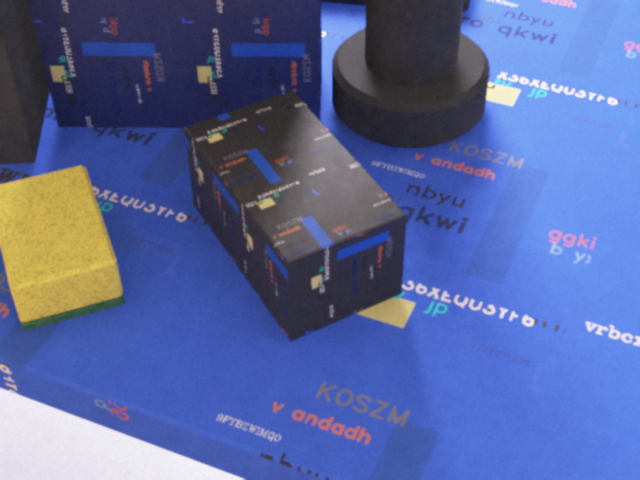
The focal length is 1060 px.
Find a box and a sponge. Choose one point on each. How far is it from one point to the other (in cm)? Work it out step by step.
Box: at (296, 213), depth ≈ 54.0 cm
Sponge: at (57, 249), depth ≈ 56.0 cm
Offset in the image plane ≈ 12.8 cm
Depth offset = 56.0 - 54.0 = 2.0 cm
Straight-line distance = √(offset in the image plane² + depth offset²) = √(12.8² + 2.0²) = 13.0 cm
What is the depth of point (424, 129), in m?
0.66
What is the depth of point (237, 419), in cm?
52.3
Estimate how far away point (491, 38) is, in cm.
76.0
